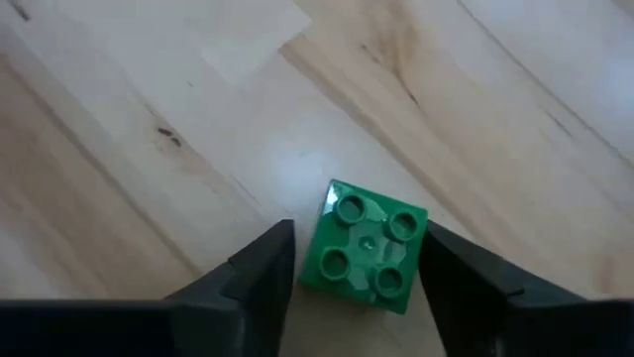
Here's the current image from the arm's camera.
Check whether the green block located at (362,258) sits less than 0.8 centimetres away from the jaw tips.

nope

